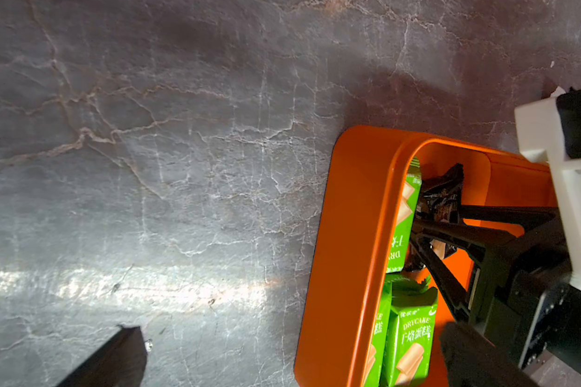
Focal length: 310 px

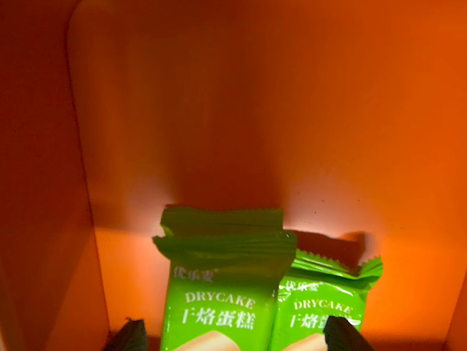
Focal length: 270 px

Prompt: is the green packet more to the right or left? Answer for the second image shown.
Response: right

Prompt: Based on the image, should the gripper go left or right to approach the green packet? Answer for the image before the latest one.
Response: right

